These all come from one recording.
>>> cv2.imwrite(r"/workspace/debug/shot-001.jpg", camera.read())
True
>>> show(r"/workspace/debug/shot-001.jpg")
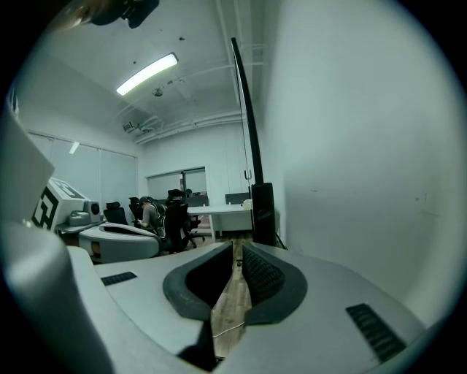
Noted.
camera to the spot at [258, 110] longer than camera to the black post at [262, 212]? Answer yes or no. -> yes
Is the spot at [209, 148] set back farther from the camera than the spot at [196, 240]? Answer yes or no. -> yes
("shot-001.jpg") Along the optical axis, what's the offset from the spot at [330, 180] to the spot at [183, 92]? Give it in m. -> 1.42 m
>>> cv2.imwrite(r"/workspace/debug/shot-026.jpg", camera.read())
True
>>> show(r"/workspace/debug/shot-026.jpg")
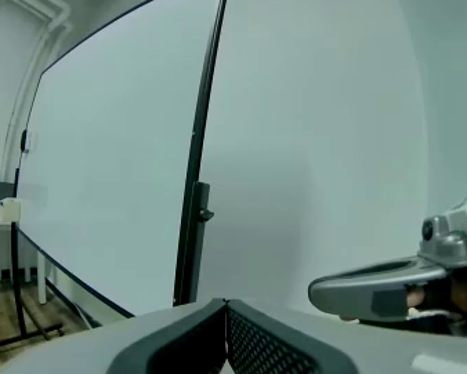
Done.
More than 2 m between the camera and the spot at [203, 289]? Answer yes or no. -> no
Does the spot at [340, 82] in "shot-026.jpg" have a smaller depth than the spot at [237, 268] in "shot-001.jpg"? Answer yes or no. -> yes
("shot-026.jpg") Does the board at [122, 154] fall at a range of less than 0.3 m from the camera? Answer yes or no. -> no
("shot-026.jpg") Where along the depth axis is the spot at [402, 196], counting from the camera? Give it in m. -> 0.65 m
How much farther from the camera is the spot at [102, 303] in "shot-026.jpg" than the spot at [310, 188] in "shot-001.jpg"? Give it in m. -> 0.29 m
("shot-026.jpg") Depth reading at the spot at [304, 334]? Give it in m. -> 0.06 m
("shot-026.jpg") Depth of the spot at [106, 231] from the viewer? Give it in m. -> 0.44 m
